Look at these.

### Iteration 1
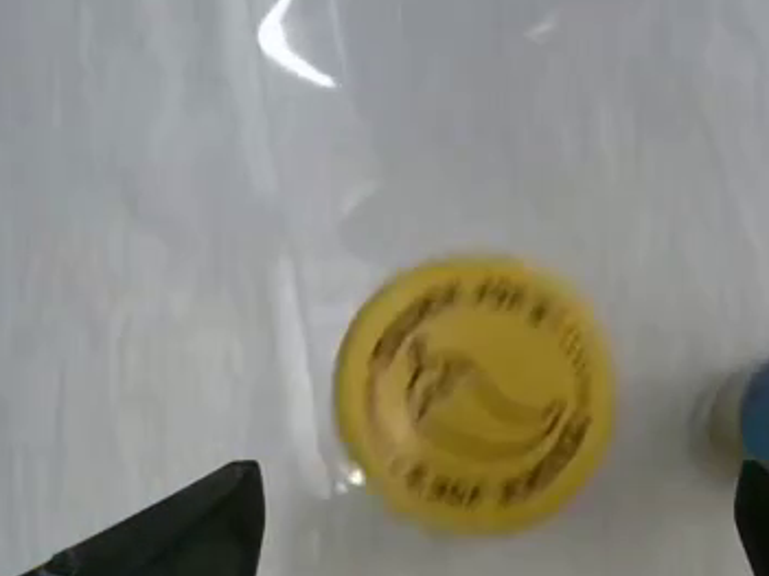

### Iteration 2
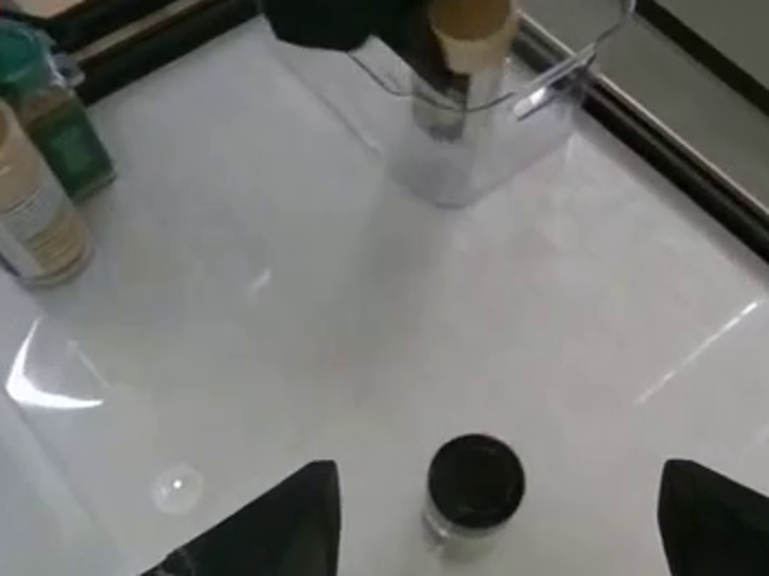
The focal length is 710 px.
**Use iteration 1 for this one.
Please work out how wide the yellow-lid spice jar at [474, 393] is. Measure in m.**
0.047 metres.

